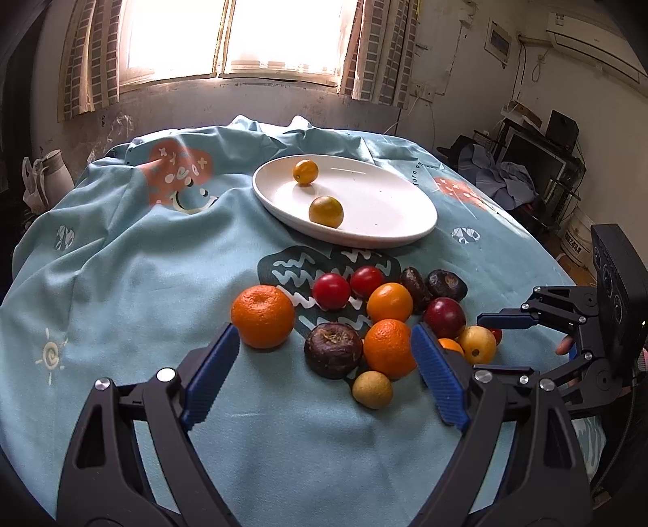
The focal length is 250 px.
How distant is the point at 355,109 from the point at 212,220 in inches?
43.24

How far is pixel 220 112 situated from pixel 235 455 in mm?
1163

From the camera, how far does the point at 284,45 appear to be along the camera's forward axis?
0.776 metres

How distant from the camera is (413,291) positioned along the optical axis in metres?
0.206

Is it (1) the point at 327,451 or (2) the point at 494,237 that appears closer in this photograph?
(1) the point at 327,451

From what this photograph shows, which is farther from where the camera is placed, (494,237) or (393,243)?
(494,237)

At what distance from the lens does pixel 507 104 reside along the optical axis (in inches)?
41.21

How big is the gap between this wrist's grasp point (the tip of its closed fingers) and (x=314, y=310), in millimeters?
79

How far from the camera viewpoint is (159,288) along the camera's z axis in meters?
0.181

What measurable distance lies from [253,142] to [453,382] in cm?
44.4

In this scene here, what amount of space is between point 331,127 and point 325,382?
3.928 feet

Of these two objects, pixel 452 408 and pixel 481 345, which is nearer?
pixel 452 408

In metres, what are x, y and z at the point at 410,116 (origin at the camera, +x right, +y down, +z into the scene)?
(0.466, -0.762, 1.138)

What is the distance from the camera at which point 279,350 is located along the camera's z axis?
17.3cm

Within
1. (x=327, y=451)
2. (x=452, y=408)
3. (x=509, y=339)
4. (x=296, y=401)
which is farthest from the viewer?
(x=509, y=339)

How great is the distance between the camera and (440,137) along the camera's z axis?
1.263 meters

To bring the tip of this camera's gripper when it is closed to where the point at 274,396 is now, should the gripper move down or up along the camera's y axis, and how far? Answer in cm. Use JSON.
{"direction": "down", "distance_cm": 5.7}

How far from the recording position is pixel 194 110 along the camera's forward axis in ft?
2.763

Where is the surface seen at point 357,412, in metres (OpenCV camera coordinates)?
(0.022, 0.104, 0.144)

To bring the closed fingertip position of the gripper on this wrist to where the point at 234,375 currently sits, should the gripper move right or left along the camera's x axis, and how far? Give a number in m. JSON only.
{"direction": "left", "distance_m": 0.061}

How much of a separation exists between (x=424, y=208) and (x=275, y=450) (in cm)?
33.9

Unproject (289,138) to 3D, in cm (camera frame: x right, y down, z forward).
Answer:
(-6.5, -22.4, 42.9)

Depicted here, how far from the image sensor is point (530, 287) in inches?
10.73

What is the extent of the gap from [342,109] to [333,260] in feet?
3.576

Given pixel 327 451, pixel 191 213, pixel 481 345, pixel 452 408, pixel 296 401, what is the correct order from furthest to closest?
pixel 191 213 → pixel 481 345 → pixel 296 401 → pixel 327 451 → pixel 452 408

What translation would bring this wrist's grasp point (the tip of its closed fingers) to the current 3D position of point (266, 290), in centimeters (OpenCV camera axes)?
(-4.0, -1.1, 3.9)

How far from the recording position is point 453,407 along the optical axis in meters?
0.066
